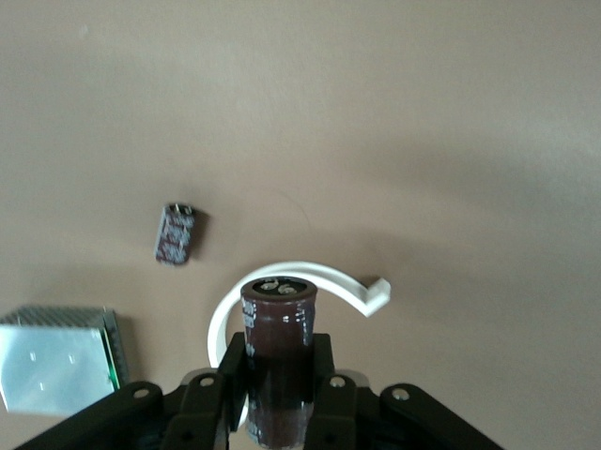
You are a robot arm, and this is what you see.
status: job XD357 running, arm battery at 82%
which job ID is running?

The running job is XD357.

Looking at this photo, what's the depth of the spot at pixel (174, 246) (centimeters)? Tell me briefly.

Roughly 29.5 centimeters from the viewpoint.

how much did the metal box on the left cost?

can't tell from a photo

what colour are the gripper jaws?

black

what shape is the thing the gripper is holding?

It's a cylinder.

